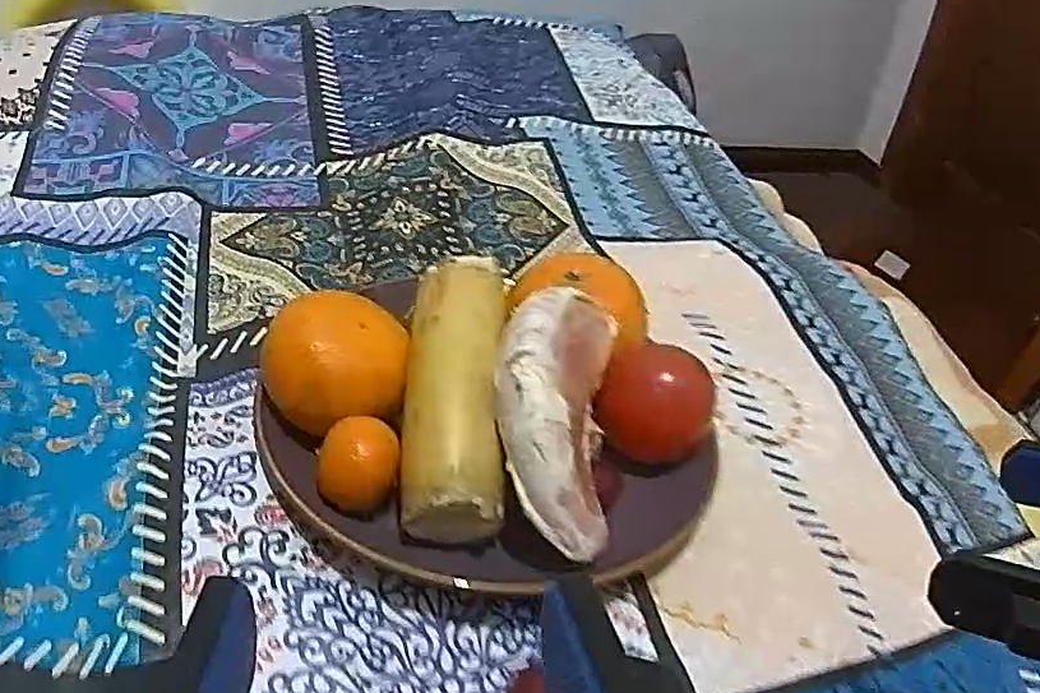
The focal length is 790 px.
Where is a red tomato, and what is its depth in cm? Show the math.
Location: (652, 406)
Edge pixels: (634, 458), (679, 347)
Size in the image = sqrt((679 - 634)**2 + (458 - 347)**2) = 120 px
Actual size ~ 4.9 cm
Distance = focal length * actual size / size in the image = 790 * 4.9 / 120 = 32.3 cm
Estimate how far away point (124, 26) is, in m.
0.561
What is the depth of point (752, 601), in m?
0.280
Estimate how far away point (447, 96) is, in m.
0.541
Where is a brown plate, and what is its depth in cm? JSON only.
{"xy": [652, 521], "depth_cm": 28.5}
